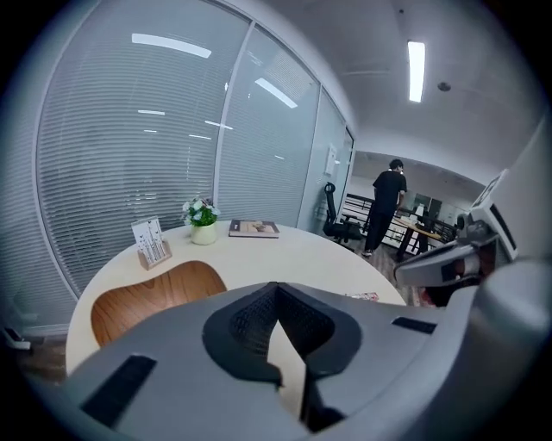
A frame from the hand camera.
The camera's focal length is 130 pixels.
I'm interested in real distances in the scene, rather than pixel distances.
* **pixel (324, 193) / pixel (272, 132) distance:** 141 cm.
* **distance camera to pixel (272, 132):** 94 cm.
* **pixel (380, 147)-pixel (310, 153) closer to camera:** Pixel (310, 153).
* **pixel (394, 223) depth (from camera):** 252 cm.
